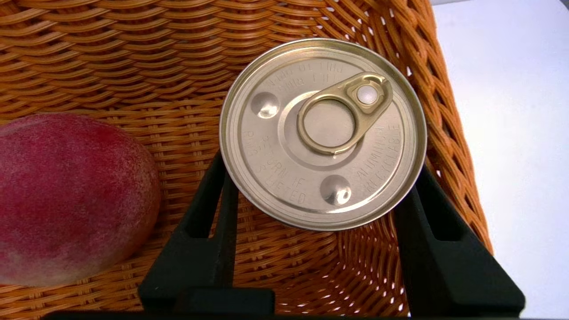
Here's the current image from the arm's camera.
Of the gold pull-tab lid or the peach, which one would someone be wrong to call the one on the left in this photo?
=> the gold pull-tab lid
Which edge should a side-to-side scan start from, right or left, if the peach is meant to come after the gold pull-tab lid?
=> right
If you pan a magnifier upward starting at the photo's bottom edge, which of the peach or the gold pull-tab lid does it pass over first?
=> the peach
